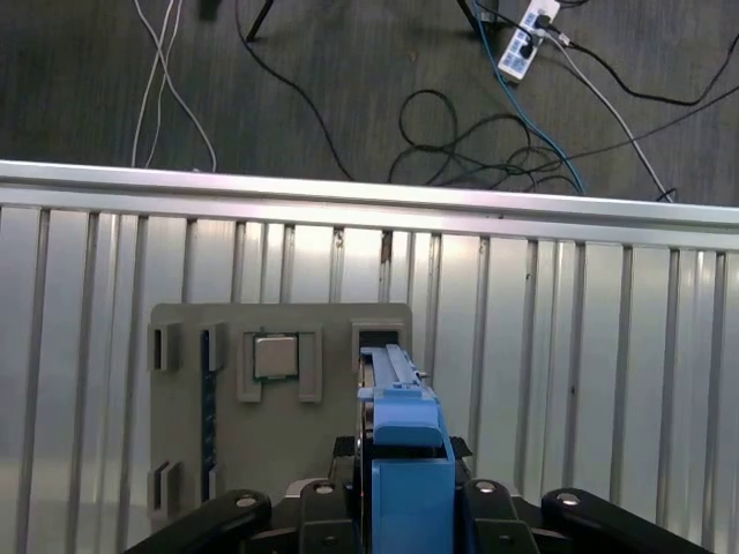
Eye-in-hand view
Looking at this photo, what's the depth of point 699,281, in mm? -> about 380 millimeters
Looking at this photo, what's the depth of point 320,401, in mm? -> about 353 millimeters
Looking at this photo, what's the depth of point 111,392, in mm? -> about 369 millimeters
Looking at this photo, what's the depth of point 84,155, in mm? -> about 1224 millimeters
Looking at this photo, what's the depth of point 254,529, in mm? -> about 104 millimeters
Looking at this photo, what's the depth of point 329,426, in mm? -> about 361 millimeters
